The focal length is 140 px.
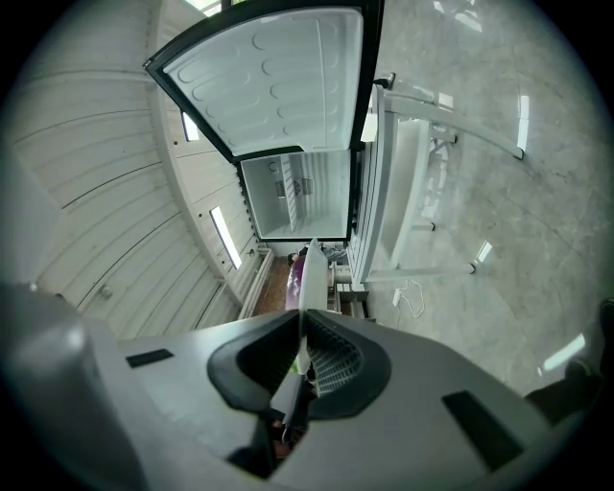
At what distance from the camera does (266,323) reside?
8.4cm

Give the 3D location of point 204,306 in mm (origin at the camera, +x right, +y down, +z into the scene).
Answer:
(-1767, 1108, 2102)

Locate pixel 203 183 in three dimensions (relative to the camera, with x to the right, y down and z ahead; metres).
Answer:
(-1.754, -1.014, 2.077)

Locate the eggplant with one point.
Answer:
(298, 278)

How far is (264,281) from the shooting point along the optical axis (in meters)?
3.791

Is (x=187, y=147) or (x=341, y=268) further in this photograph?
(x=341, y=268)

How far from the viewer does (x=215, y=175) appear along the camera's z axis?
234.0cm

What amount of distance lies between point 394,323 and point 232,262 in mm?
2741

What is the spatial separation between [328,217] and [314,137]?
19.06 inches

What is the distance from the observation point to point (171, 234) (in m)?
1.536

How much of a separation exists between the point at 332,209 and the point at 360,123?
52.4 cm

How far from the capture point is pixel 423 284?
1113 mm

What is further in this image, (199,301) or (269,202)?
(199,301)

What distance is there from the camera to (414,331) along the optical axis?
3.759ft

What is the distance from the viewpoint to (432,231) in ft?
3.323

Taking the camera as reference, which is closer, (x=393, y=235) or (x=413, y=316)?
(x=393, y=235)

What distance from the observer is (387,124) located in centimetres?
29.7

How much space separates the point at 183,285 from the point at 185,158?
1895mm
